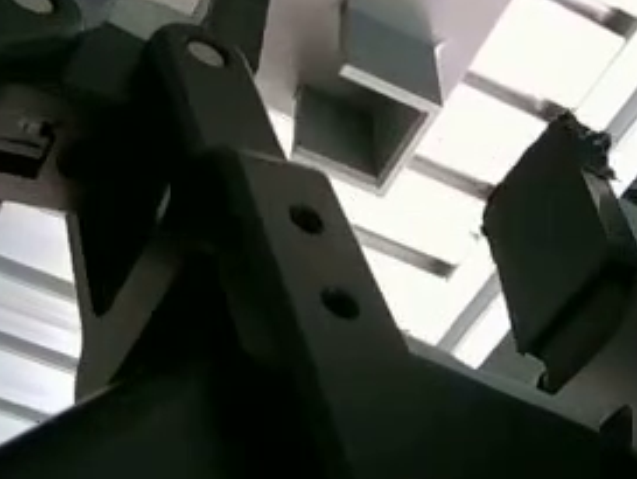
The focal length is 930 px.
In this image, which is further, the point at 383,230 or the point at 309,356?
the point at 383,230

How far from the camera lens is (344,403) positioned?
0.071m

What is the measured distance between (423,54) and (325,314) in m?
0.225

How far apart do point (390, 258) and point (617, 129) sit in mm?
100

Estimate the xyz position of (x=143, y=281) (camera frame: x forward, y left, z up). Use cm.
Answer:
(10.0, 1.9, -0.4)

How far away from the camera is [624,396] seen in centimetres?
10.2

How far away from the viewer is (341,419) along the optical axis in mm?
70

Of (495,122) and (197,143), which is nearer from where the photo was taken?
(197,143)

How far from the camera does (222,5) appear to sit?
0.126m

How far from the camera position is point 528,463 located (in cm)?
8.1

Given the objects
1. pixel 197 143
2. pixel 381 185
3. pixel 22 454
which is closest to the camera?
pixel 22 454

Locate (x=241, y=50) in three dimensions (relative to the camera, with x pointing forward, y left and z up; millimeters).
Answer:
(120, 10, 25)

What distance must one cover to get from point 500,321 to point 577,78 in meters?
0.114

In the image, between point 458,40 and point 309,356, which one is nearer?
point 309,356

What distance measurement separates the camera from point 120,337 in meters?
0.102

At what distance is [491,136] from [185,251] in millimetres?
252

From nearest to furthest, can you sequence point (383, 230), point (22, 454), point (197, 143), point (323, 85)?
point (22, 454) → point (197, 143) → point (323, 85) → point (383, 230)

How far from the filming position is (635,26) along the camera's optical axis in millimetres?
302

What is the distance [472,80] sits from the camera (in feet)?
1.043

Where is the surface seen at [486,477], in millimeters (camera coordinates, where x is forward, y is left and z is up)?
(74, -13, -18)

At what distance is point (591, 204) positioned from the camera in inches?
5.34

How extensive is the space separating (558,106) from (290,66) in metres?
0.097

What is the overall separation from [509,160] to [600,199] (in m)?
0.204
